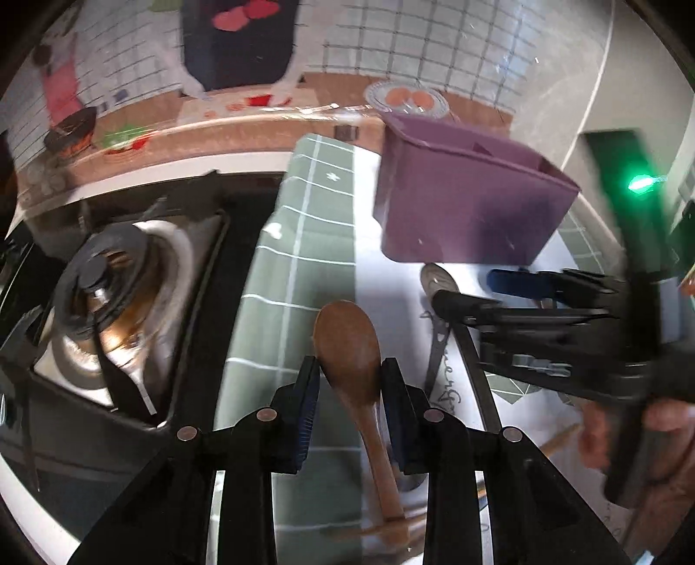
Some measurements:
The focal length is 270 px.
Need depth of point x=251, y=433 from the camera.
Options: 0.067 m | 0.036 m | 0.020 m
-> 0.067 m
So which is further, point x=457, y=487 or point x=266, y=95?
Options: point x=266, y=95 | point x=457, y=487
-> point x=266, y=95
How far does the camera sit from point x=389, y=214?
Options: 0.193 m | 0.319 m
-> 0.193 m
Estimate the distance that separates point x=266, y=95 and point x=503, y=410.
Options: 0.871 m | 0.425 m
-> 0.425 m
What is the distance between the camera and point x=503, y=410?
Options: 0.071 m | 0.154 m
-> 0.154 m
